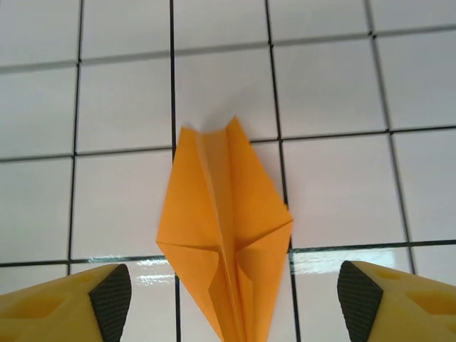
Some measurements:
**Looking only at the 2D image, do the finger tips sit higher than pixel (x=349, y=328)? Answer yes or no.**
Yes

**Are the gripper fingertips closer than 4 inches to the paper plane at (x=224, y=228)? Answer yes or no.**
No

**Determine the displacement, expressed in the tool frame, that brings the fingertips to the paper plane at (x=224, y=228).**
Left by 0.2 inches; down by 2.8 inches; forward by 4.8 inches

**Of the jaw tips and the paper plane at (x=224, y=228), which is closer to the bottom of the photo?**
The jaw tips

